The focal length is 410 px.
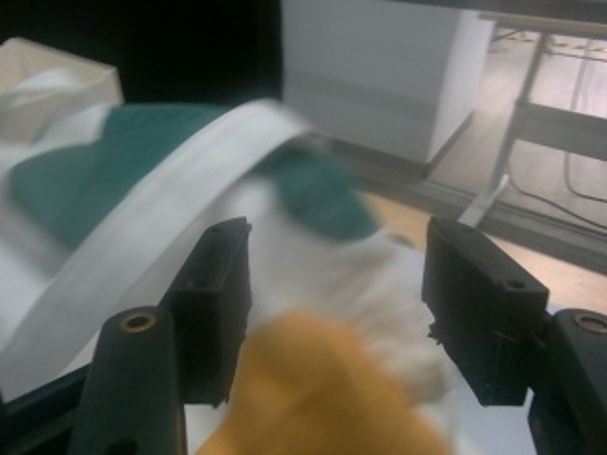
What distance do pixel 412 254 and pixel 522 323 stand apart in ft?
1.170

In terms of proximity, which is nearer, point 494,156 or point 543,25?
point 543,25

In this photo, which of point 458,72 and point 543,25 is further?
point 458,72

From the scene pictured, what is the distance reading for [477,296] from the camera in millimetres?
79

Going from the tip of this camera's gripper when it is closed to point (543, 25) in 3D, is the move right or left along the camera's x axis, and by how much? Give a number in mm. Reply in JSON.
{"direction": "right", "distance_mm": 498}

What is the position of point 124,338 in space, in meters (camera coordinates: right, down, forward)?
(-0.027, 0.017, 0.062)

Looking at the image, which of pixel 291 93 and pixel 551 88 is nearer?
pixel 551 88

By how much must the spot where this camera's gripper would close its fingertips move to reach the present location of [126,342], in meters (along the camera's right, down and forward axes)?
(-0.034, 0.011, -0.052)

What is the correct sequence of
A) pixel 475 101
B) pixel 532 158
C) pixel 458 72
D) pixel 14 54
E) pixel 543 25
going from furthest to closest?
1. pixel 475 101
2. pixel 532 158
3. pixel 458 72
4. pixel 543 25
5. pixel 14 54

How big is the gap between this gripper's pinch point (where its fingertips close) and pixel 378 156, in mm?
1806

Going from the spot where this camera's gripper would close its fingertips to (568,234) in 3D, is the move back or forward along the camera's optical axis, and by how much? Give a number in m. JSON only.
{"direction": "forward", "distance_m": 1.415}

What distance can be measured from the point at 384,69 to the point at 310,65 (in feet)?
1.143

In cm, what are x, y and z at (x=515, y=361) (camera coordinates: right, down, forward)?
(3.8, 2.4, 7.4)

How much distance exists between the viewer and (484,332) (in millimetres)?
77

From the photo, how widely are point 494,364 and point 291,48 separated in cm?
194.9

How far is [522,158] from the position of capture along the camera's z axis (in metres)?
1.932

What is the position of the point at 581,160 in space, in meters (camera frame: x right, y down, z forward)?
(1.306, -0.317, 1.932)

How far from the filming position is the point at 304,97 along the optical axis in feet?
6.329

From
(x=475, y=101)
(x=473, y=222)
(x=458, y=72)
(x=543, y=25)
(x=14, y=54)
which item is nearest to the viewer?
(x=14, y=54)

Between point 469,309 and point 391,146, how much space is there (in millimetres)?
1811

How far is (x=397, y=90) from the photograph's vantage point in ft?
5.508

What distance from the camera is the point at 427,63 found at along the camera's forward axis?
1.567m

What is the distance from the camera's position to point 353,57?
67.25 inches

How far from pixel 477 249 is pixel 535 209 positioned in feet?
5.872

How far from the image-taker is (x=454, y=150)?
1.991 metres

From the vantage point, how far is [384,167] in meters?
1.849

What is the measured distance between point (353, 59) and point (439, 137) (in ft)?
1.617
